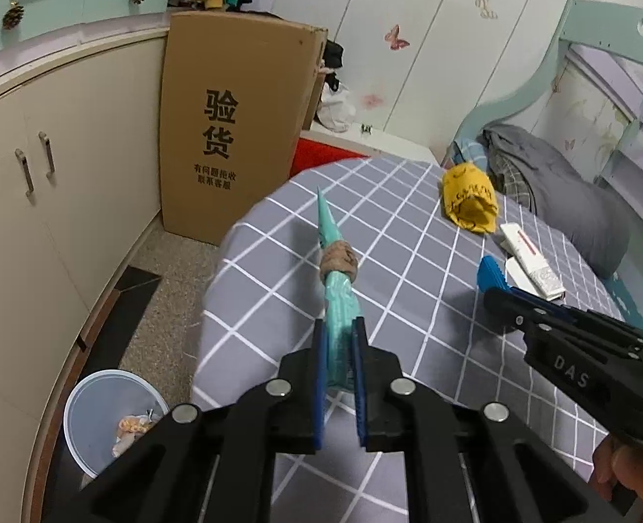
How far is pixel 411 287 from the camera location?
22.2 centimetres

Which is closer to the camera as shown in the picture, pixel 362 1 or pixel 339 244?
pixel 339 244

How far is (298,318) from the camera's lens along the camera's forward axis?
17.7 cm

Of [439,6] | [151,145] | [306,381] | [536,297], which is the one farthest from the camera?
[439,6]

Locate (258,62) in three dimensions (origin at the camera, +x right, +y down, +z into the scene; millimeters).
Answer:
(-175, -526, 671)

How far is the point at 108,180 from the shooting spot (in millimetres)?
667

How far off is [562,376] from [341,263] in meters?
0.118

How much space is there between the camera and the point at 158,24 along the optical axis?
65.8cm

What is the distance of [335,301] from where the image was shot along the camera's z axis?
0.454ft

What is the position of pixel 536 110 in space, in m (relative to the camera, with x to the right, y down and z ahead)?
(1.192, -0.836, 1.217)

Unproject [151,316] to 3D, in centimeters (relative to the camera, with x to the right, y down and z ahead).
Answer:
(-55.3, 18.2, 86.3)

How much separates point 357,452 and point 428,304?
0.122 m

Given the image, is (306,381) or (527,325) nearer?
(306,381)

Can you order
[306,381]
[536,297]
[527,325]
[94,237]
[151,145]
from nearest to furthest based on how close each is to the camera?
[306,381] < [527,325] < [536,297] < [94,237] < [151,145]

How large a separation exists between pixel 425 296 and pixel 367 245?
0.062m

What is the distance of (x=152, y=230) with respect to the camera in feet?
3.594

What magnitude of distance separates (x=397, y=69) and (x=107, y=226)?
139.7 centimetres

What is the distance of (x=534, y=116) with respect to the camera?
124.0 cm

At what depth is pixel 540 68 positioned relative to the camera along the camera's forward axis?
1.036m

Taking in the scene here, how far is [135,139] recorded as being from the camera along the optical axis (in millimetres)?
735

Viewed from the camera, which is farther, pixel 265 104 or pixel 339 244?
pixel 265 104

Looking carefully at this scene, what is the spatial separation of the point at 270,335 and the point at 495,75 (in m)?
1.671

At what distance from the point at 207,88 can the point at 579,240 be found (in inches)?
59.62
